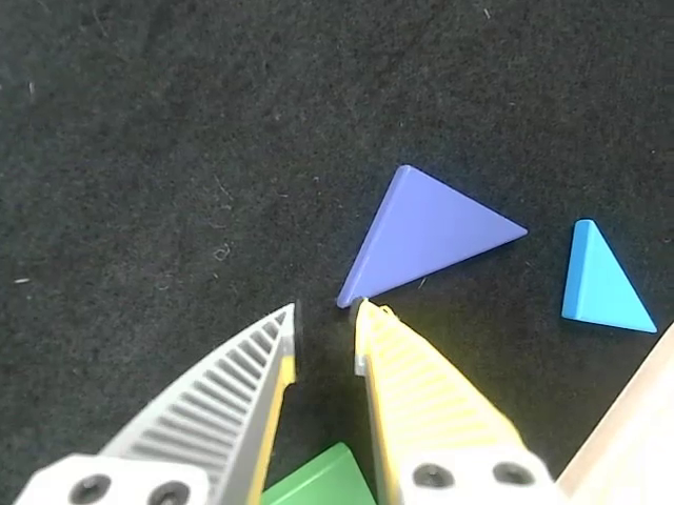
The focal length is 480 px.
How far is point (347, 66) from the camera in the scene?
15.1cm

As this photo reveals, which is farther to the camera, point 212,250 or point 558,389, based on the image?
point 558,389

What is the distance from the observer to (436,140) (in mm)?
158

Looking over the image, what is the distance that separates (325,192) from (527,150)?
0.072 m

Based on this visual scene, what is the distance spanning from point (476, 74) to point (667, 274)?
0.337 feet

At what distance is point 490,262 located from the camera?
162 millimetres

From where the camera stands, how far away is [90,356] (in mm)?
137

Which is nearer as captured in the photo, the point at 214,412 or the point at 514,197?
the point at 214,412

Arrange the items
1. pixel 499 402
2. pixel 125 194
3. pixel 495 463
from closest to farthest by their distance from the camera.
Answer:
pixel 495 463, pixel 125 194, pixel 499 402

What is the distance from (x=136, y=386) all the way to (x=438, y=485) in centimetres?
9.6

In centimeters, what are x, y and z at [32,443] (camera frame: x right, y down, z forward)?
(-8.2, 5.5, 13.4)

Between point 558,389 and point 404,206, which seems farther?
point 558,389

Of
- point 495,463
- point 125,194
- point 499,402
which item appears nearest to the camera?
point 495,463

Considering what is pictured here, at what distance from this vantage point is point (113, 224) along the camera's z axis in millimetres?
138

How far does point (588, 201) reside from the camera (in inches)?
6.67

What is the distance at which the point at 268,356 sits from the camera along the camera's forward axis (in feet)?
0.350

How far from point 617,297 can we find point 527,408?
4.9cm

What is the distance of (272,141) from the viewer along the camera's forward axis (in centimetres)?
14.7

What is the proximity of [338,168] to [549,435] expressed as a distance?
11.7cm

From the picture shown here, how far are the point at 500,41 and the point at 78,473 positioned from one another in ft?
0.548

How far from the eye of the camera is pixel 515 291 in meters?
0.164

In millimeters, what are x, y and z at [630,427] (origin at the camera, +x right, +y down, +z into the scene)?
(107, 64, 169)

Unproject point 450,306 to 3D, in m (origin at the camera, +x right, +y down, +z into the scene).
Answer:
(0.041, 0.020, 0.159)
